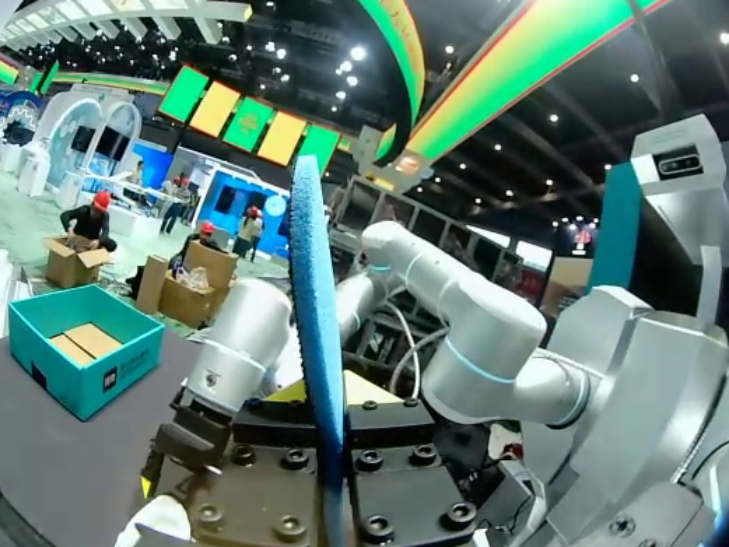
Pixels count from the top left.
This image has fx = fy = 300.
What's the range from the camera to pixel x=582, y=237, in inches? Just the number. 237.1
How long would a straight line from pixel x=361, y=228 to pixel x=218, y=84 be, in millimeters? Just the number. 6707
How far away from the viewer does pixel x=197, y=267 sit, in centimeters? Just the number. 274.0
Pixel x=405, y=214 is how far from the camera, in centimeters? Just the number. 235.8
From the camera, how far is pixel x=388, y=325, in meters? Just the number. 2.425
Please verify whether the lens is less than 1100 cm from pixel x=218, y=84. Yep.
